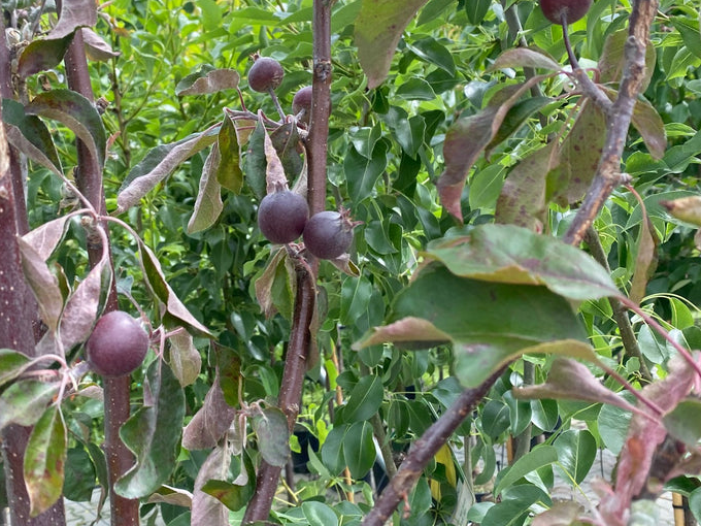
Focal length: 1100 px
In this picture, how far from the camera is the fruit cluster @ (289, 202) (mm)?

About 451 millimetres

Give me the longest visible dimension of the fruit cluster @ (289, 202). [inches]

About 3.3 inches

